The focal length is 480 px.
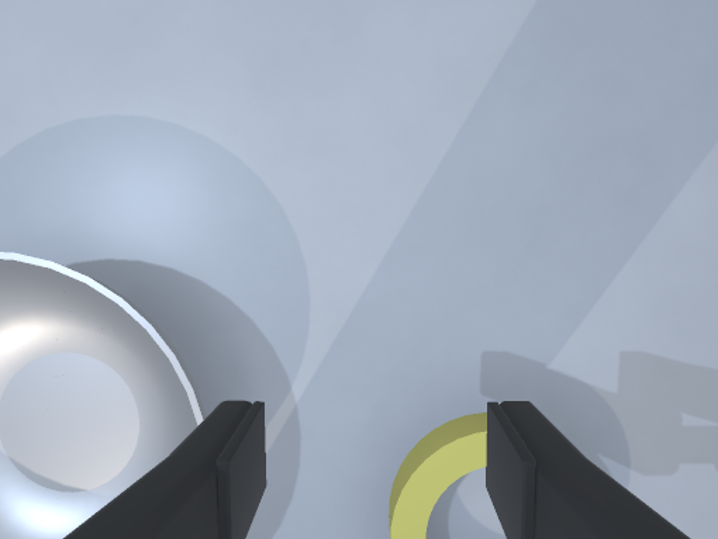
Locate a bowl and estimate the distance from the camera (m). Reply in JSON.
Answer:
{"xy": [31, 411], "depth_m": 0.266}

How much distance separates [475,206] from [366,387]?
11.4cm

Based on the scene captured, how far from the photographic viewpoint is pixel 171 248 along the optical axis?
10.30 inches

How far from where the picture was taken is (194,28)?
253 millimetres

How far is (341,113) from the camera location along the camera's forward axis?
0.834ft

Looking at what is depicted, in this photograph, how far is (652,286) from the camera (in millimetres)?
256

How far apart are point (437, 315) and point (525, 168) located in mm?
91

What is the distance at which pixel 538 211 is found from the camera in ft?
0.836

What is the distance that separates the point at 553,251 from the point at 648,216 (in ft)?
0.174

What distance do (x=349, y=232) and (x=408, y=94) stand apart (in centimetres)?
7.9

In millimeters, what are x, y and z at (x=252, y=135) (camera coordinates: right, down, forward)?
(-56, -71, 256)

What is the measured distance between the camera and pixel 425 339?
0.857 ft

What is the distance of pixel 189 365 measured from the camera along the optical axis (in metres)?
0.266

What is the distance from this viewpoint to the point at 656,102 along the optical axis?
0.249 m

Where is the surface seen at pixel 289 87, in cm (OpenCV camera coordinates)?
(-3.7, -9.6, 25.4)
